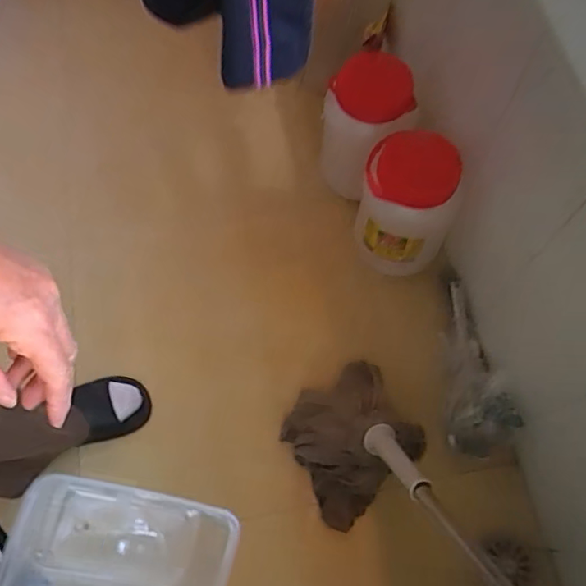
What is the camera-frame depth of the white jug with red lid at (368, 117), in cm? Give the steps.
Opposite edges: (404, 62), (323, 176)
True size across the view ≈ 27.8 cm
Size in the image = √((404 − 323)² + (176 − 62)²) = 140 px
Focal length ≈ 540 px
Distance from the camera = focal length × true size / size in the image = 540 × 27.8 / 140 = 107.2 cm
